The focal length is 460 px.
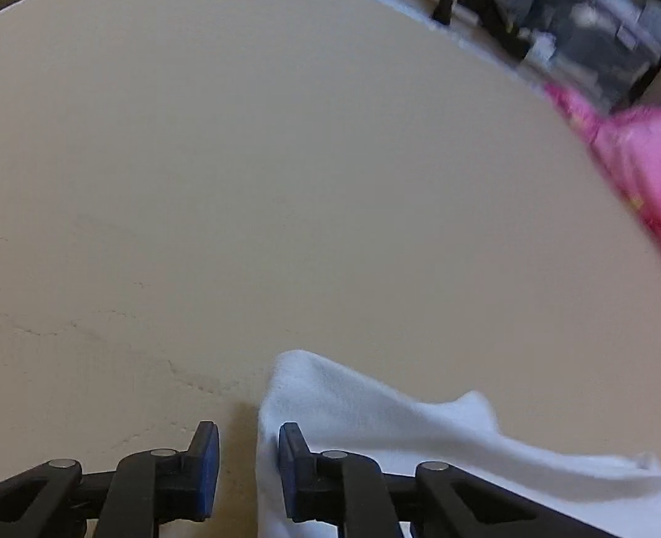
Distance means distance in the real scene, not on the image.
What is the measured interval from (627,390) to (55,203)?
49.4cm

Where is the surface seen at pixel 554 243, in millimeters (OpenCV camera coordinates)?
(266, -36, 504)

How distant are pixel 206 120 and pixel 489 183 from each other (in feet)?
1.098

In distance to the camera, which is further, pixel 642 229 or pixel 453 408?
pixel 642 229

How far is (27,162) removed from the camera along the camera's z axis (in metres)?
0.224

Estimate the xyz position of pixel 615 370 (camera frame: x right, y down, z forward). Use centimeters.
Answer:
(28.8, 8.8, 39.2)

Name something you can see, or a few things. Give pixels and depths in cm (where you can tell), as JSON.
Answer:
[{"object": "beige table", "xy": [203, 167], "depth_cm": 28.9}, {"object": "white cloth", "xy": [422, 453]}]

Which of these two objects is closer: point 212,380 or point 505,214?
point 212,380

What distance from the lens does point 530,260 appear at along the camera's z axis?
0.431m

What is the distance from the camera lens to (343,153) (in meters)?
0.387

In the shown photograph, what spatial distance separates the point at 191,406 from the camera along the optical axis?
0.583ft

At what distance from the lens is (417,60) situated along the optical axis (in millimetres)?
782

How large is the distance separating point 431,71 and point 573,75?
1529mm

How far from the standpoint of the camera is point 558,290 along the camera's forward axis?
42.7cm

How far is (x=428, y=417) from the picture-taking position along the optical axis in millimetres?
202

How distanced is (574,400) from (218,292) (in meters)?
0.280

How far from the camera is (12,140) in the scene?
0.230m

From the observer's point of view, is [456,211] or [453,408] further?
[456,211]
